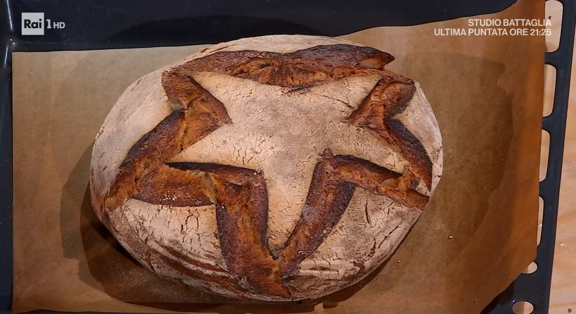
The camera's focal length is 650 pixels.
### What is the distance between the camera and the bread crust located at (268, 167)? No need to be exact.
Around 50 cm.

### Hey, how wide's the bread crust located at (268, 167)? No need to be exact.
My estimate is 28 cm.

